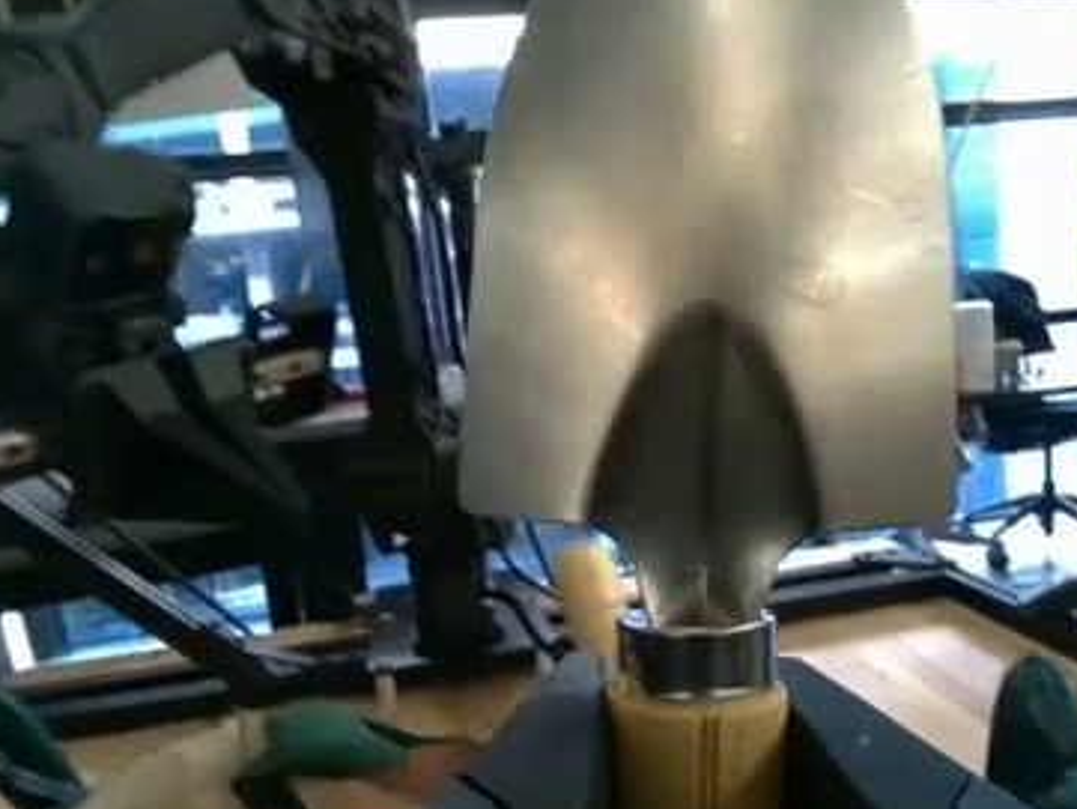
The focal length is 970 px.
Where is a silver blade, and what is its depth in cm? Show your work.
Location: (711, 332)
Endpoints: (472, 305), (950, 305)
Size in the image = 950 - 472 = 478 px
True size ≈ 4.4 cm
Distance = focal length · true size / size in the image = 970 · 4.4 / 478 = 8.9 cm
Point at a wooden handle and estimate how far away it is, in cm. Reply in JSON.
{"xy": [696, 747], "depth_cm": 8.5}
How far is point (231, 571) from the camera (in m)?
1.040
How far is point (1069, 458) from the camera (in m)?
3.737
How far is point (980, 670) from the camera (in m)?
0.590
